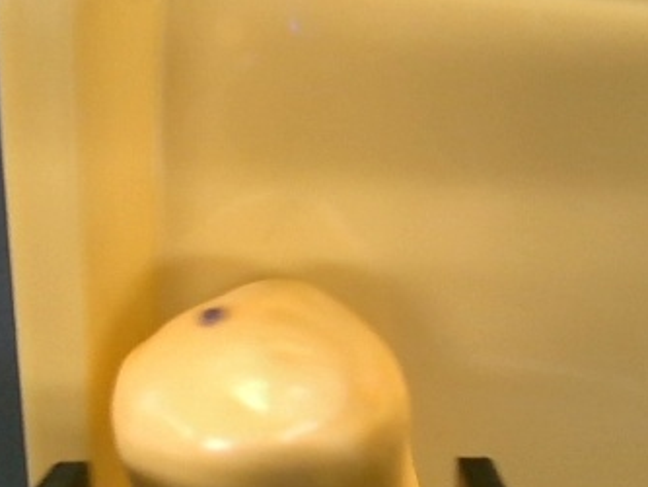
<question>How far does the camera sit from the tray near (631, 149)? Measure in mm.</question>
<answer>Approx. 171 mm.</answer>
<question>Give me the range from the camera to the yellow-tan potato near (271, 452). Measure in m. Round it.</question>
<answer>Approx. 0.14 m.</answer>
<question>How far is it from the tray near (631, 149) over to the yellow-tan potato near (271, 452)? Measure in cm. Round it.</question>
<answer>Approx. 10 cm.</answer>
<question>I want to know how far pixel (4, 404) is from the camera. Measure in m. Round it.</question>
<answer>Approx. 0.20 m.</answer>
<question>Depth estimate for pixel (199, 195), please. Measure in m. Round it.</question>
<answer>Approx. 0.17 m.</answer>
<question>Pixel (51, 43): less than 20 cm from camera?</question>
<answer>Yes.</answer>
